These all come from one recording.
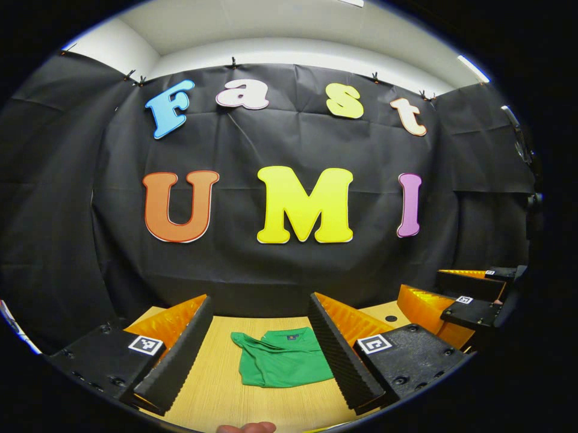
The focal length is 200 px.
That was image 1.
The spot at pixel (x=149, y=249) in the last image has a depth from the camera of 22 inches.
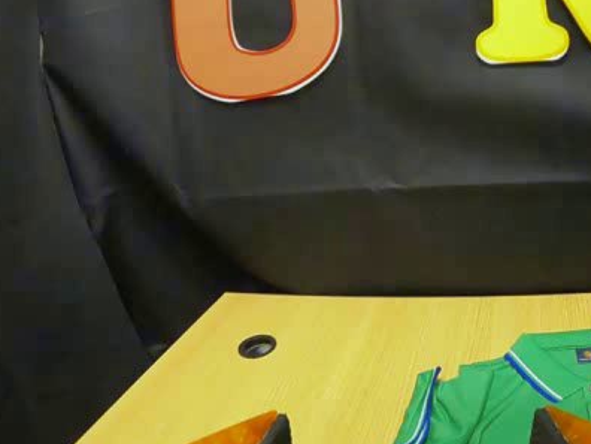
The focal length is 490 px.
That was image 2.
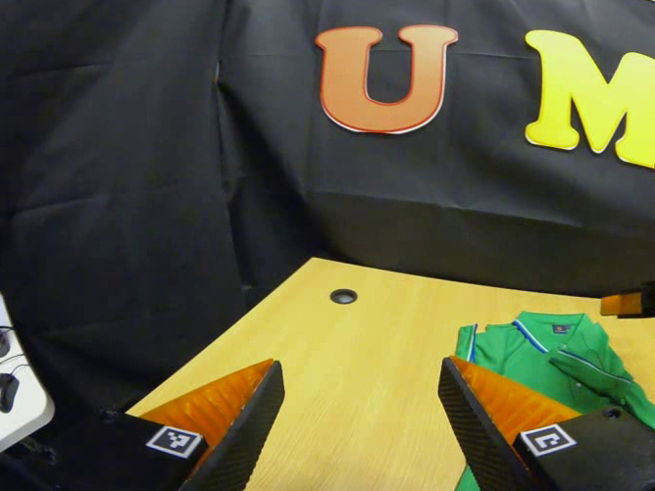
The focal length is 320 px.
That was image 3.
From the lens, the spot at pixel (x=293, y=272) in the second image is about 28 inches away.
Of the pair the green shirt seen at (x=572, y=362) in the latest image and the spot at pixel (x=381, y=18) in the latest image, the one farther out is the spot at pixel (x=381, y=18) in the latest image.
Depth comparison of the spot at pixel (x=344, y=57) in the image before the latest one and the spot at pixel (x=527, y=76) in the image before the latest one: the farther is the spot at pixel (x=344, y=57) in the image before the latest one.
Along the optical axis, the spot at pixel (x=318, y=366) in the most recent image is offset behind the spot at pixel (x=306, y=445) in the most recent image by 5 inches.
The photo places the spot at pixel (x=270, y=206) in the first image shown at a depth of 25 inches.
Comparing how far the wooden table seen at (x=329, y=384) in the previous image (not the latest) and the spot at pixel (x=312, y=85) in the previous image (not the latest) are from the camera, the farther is the spot at pixel (x=312, y=85) in the previous image (not the latest).
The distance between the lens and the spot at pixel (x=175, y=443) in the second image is 18 inches.
